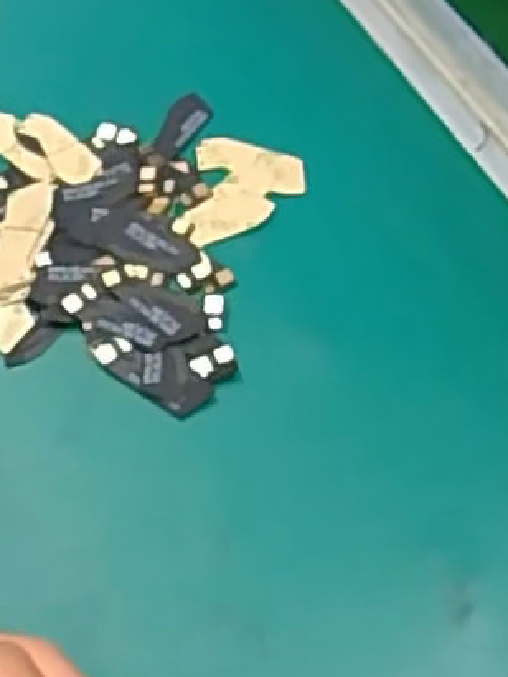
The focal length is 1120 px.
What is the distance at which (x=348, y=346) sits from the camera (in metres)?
0.345

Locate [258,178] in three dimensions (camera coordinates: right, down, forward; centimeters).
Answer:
(0.1, -5.4, 37.1)

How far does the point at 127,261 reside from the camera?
35.2 cm

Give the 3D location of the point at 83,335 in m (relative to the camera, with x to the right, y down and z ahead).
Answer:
(-0.051, -0.001, 0.343)

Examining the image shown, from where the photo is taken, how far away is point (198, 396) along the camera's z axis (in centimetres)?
33.5

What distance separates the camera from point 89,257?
1.158 feet

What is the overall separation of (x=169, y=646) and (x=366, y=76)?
0.208 meters

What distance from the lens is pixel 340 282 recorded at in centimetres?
35.6

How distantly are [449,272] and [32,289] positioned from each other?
0.431 ft

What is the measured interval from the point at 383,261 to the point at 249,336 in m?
0.052

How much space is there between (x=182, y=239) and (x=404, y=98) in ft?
0.328

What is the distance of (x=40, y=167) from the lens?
373 mm

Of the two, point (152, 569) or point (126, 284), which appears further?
point (126, 284)

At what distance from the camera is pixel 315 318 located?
0.350 meters

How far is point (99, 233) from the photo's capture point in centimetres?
35.7

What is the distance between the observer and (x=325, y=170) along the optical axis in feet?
1.239

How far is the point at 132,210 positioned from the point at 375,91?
99 mm

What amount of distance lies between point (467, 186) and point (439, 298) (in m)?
0.047

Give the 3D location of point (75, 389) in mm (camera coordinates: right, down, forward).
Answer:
(-53, 15, 337)
